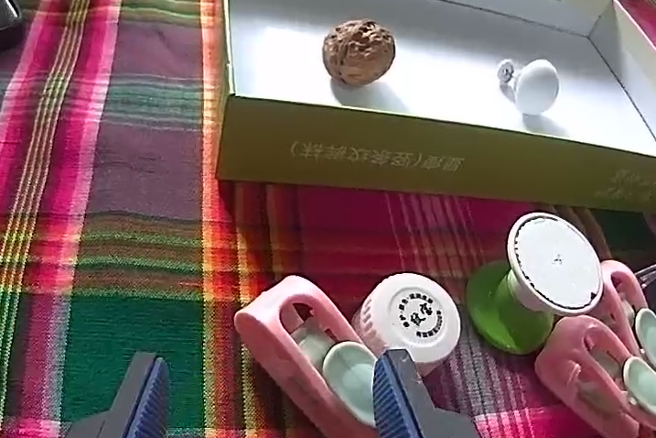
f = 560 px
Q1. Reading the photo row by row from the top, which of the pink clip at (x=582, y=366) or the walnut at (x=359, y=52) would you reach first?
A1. The walnut.

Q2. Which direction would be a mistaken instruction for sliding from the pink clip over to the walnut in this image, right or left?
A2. Right.

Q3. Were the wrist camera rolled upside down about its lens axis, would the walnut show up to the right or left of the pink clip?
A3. Right.

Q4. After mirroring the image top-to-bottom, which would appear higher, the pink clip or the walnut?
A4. The pink clip.

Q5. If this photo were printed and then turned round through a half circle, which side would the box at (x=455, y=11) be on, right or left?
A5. Left.

